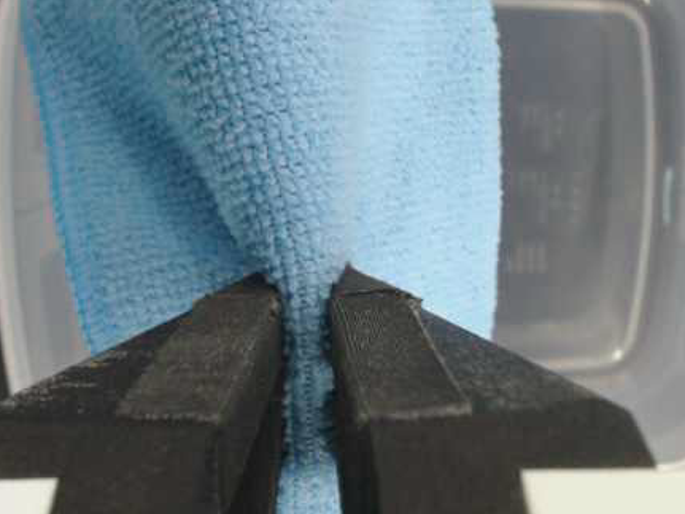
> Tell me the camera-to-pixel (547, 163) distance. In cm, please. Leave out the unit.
33.6
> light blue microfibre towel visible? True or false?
true
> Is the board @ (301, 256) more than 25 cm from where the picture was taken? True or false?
not in view
